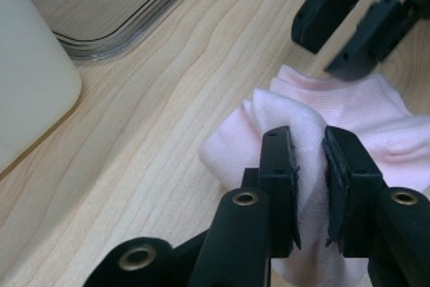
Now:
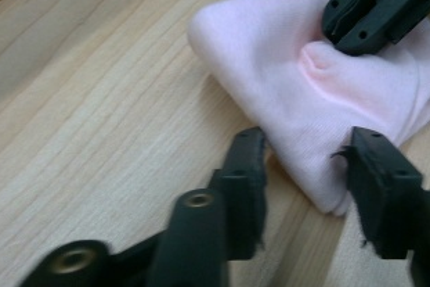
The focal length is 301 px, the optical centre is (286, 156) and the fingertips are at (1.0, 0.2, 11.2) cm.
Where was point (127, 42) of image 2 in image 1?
[158, 144]
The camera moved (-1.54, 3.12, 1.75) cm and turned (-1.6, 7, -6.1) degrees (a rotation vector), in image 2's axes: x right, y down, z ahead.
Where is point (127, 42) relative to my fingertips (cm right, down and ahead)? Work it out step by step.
Same point in image 1: (158, 144)
Lens distortion: small
With the camera's turn undone = (158, 144) rotated by (1.6, -7, 6.1) degrees = (114, 118)
Disparity in y = 118 - 42 = 76 px
Pixels from centre = 118 - 156 = -38 px
Depth = (focal length × move down - pixels from centre × move ahead) / disparity = (301 × 3.12 - (-38) × 1.75) / 76 = (939.12 - (-66.5)) / 76 = 1005.62 / 76 = 13.2 cm
Right of the camera = (x - centre x) × depth / focal length = (127 - 286) × 13.2 / 301 = -7.0 cm
Down from the camera = (y - centre y) × depth / focal length = (42 - 156) × 13.2 / 301 = -5.0 cm
From the fingertips = (right, down, depth) - fingertips = (-7.0, -5.0, 13.2) - (1.0, 0.2, 11.2) = (-8.0, -5.2, 2.0) cm
Would closing now pinch that exact spot? no
